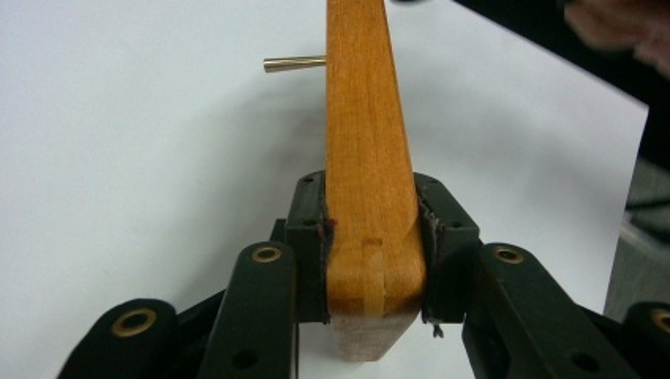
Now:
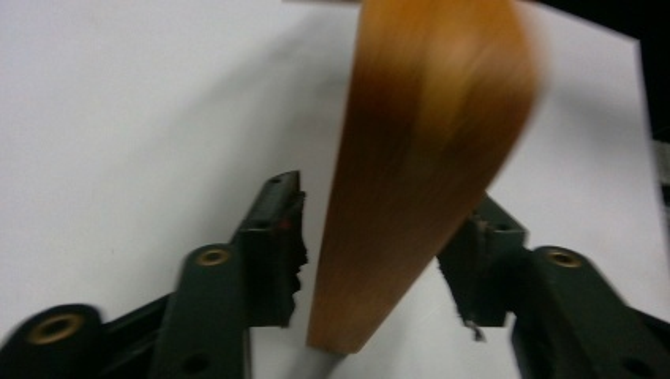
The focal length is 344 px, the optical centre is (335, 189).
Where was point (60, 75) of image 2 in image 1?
[88, 97]
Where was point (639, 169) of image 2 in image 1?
[600, 251]
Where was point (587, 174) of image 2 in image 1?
[545, 250]
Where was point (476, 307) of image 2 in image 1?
on the gripper
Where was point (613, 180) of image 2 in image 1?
[570, 260]
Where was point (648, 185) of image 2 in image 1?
[604, 269]
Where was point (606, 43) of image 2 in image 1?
[617, 105]
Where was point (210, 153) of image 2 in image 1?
[201, 190]
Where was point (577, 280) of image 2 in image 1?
on the gripper
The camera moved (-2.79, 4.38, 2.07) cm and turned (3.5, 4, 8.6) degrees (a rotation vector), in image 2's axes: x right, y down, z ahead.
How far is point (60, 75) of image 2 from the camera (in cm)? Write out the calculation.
Same point in image 1: (88, 97)
Lens distortion: small
Without the rotation = (88, 97) rotated by (-3.5, -4, -8.6) degrees = (43, 156)
Parallax in y = 156 - 75 = 81 px
Pixels from centre = 156 - 189 = -33 px
Depth = (focal length * move down - pixels from centre * move ahead) / parallax = (344 * 4.38 - (-33) * 2.07) / 81 = (1506.72 - (-68.31)) / 81 = 1575.03 / 81 = 19.4 cm
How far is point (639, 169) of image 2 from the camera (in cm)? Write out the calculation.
Same point in image 1: (600, 251)
Lens distortion: small
Without the rotation = (600, 251) rotated by (-3.5, -4, -8.6) degrees = (573, 232)
Parallax in x = 573 - 639 = -66 px
Pixels from centre = 573 - 335 = 238 px
Depth = (focal length * move right - pixels from centre * move ahead) / parallax = (344 * (-2.79) - 238 * 2.07) / (-66) = (-959.76 - 492.66) / (-66) = -1452.42 / (-66) = 22.0 cm
